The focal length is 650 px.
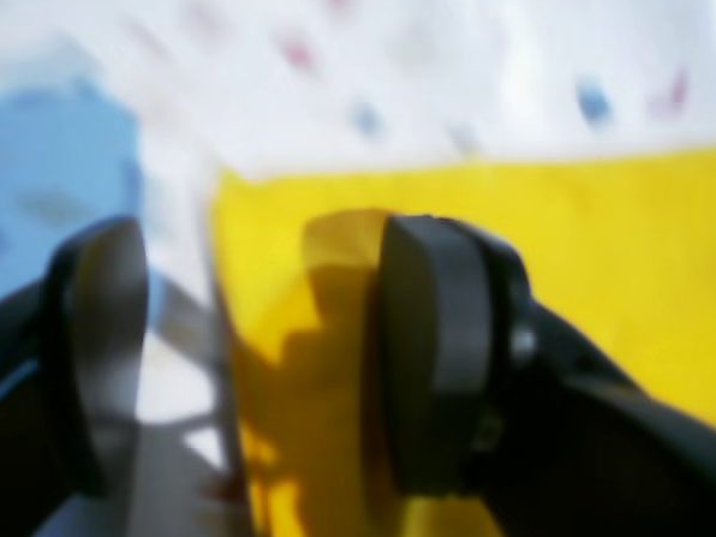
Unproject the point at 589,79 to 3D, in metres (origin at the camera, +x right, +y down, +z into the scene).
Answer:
(0.050, -0.041, 0.155)

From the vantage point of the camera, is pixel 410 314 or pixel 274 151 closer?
pixel 410 314

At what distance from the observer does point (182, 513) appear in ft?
0.405

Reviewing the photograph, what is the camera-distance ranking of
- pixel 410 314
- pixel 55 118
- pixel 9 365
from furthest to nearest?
pixel 55 118 → pixel 410 314 → pixel 9 365

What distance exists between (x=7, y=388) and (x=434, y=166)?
3.88 inches

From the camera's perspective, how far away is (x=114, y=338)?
0.317ft

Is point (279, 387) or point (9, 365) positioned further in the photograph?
point (279, 387)

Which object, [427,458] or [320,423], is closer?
[427,458]

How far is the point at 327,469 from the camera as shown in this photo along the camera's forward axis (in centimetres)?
12.9

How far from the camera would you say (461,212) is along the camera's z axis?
0.144 m

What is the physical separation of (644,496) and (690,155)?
0.352ft

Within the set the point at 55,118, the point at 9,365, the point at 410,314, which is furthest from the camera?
the point at 55,118

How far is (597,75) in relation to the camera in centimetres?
15.5

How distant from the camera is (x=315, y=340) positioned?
0.133 meters

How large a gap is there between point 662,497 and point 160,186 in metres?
0.105

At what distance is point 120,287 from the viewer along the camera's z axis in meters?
0.099

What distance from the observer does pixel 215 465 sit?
12.6 centimetres

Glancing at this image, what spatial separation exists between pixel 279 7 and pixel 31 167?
2.48 inches

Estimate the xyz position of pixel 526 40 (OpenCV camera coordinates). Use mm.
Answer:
(36, -50, 153)

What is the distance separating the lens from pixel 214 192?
13.5 centimetres

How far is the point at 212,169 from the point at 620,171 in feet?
0.292

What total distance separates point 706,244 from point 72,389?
135 millimetres

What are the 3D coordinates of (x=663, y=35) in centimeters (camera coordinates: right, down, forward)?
(6.8, -5.2, 15.9)
